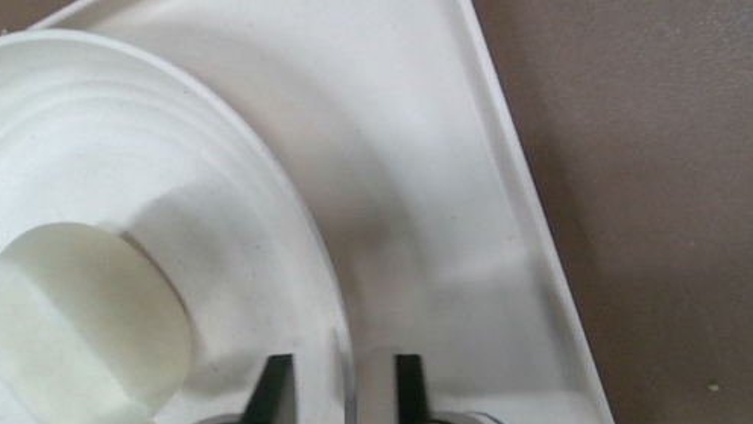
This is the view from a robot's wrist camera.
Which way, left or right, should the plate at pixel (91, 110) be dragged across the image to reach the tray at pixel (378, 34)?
right

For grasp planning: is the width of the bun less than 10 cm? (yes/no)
yes

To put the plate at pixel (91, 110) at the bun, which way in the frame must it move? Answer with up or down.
down

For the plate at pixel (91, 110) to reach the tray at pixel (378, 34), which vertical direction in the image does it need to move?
up

